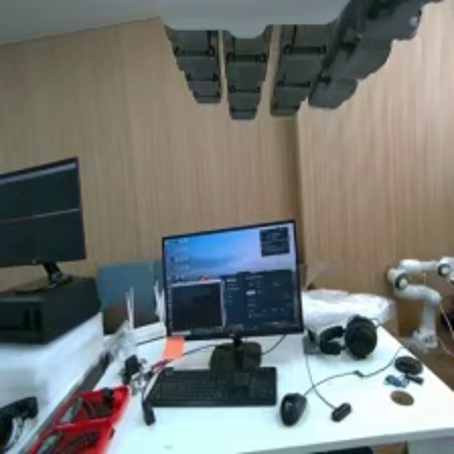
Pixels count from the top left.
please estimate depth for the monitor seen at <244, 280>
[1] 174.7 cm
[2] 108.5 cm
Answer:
[2] 108.5 cm
